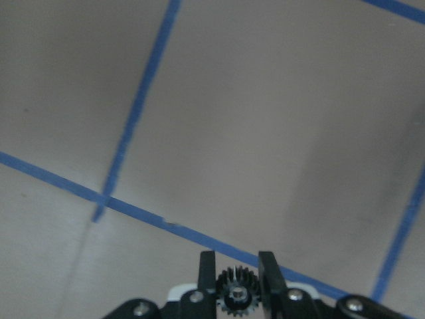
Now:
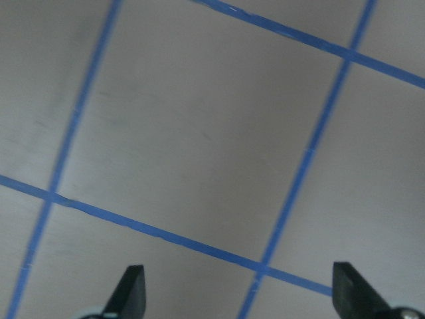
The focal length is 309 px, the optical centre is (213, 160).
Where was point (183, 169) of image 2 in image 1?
out of view
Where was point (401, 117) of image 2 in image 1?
out of view
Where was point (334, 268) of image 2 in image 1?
on the gripper
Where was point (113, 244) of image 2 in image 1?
out of view
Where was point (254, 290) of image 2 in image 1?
out of view
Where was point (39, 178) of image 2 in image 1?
[349, 282]
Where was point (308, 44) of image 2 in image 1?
out of view
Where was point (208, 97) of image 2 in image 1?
out of view
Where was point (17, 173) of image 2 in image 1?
[323, 275]
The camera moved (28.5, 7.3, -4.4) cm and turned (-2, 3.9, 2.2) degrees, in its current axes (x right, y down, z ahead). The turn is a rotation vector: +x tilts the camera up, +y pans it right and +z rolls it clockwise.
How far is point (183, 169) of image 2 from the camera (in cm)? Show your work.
In image 1: out of view, so can't triangulate
Estimated depth ≈ 32.2 cm
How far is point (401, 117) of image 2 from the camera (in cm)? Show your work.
In image 1: out of view, so can't triangulate
Estimated depth ≈ 31.7 cm
